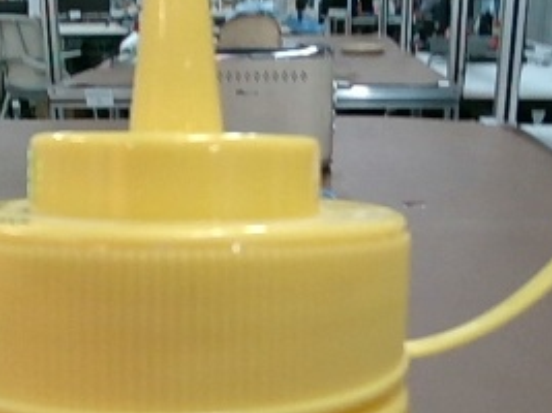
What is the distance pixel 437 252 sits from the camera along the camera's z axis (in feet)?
2.78

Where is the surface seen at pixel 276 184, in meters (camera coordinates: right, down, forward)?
(0.000, -0.002, 0.092)

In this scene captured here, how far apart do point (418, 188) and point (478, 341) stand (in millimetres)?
497

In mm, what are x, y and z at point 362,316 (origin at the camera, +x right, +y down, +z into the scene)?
(10, 12, 89)

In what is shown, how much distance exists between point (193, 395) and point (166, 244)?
0.050ft

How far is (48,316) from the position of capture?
0.08 m

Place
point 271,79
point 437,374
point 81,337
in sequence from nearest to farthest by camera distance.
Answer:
point 81,337
point 437,374
point 271,79

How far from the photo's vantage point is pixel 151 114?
99mm

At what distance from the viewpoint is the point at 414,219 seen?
3.185 feet

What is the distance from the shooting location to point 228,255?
0.08 meters

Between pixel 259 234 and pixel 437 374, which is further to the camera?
pixel 437 374

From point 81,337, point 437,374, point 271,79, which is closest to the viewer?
point 81,337

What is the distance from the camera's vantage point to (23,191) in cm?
110.4

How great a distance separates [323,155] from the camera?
121.9cm

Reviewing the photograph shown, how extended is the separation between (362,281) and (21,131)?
158.8cm

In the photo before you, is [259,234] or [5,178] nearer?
[259,234]

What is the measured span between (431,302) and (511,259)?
158 mm

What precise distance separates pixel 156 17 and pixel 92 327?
1.74 inches

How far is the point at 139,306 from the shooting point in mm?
78

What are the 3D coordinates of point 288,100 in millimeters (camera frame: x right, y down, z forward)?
(17, -150, 1154)

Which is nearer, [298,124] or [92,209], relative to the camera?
[92,209]

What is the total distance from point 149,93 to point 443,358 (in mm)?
536

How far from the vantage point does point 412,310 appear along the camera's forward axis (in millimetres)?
693
